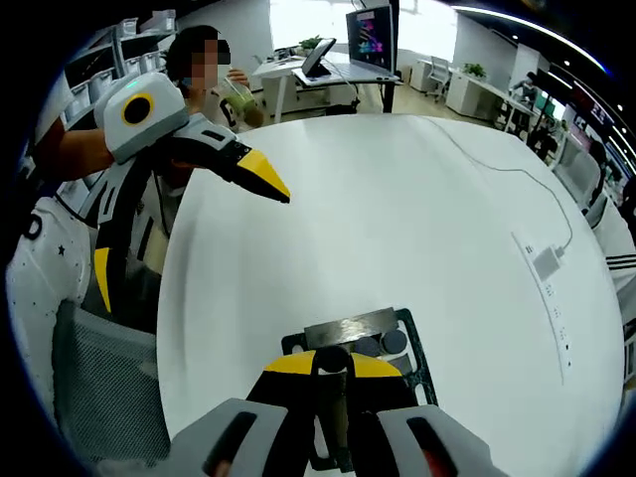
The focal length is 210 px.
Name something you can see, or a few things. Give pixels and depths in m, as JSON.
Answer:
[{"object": "rubber stopper", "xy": [333, 359], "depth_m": 0.117}]

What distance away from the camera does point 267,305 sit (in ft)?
0.718

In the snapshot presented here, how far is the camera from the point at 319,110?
2248mm

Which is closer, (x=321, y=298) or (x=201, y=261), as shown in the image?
(x=321, y=298)

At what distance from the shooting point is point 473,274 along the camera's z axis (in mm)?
228

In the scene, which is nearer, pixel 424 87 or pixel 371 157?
pixel 371 157

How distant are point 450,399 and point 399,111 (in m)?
2.971

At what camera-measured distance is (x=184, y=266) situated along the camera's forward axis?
0.246 meters

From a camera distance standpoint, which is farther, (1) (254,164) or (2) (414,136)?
(2) (414,136)

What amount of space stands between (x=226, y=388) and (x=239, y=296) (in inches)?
4.20

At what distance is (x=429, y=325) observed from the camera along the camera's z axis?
7.91 inches

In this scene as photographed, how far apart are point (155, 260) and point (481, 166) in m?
1.662

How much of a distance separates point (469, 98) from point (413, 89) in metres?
1.371

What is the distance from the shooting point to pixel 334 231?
0.881 feet

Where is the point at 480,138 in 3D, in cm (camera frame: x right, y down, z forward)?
(46.5, -34.9, 44.5)

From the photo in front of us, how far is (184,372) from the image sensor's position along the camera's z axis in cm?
17.4

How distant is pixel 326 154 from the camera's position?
36.2cm

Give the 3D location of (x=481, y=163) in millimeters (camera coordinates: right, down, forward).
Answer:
(363, -212, 367)
